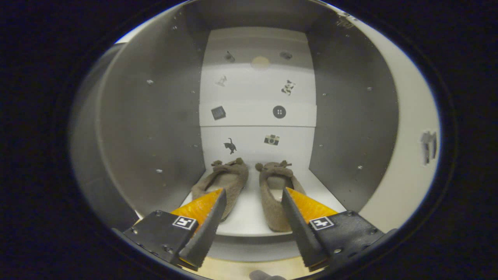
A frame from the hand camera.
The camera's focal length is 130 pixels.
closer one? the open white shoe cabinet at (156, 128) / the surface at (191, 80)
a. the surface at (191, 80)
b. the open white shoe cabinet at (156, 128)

b.

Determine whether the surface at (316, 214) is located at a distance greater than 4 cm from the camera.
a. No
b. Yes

b.

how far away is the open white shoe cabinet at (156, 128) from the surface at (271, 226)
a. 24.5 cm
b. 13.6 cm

a.

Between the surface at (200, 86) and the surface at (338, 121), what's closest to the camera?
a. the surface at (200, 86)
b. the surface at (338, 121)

b.

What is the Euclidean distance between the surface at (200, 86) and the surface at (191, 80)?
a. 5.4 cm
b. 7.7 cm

a.

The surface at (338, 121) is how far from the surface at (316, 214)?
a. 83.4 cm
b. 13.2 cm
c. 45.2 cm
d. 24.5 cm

d.

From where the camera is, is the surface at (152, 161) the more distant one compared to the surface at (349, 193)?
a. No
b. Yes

a.

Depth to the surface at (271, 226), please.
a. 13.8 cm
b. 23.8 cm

a.

